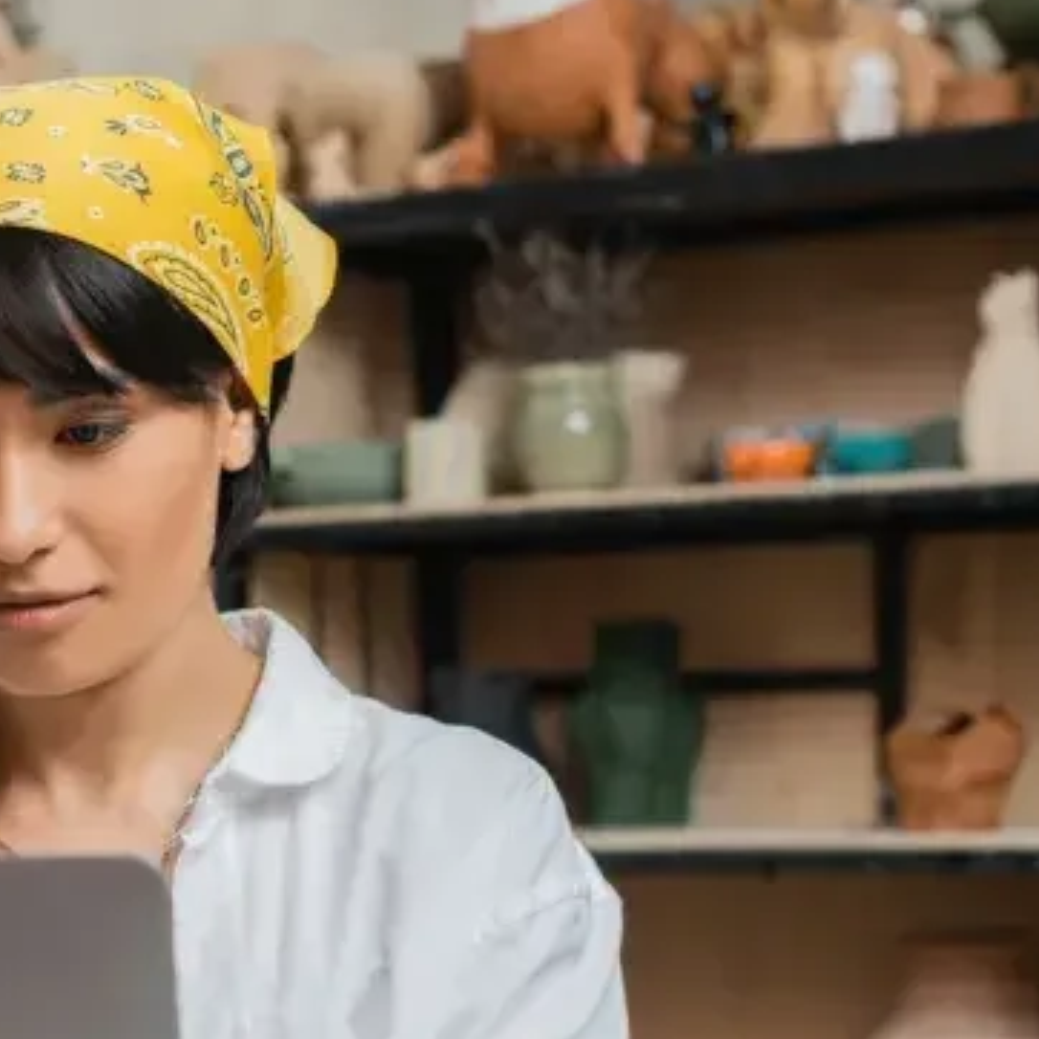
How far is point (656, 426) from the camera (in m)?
3.96
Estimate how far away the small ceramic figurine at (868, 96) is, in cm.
381.4
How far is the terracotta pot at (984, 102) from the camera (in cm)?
390.6
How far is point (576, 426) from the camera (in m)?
3.94
